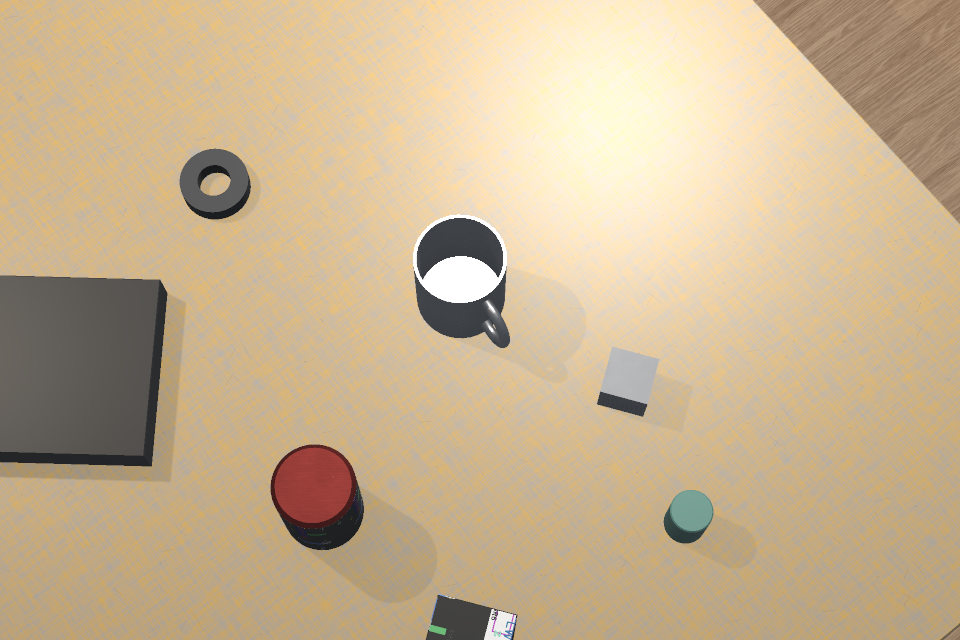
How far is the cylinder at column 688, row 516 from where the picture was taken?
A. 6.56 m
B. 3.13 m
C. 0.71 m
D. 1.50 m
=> D
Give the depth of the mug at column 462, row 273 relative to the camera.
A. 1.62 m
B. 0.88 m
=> A
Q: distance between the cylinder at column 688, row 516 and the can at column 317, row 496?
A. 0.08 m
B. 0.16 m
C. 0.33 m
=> C
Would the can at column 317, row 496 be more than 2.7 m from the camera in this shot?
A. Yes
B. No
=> B
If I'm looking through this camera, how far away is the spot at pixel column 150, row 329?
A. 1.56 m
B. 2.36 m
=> A
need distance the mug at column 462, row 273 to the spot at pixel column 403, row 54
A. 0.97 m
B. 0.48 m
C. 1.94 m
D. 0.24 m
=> D
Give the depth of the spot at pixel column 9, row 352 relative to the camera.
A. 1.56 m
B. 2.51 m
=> A
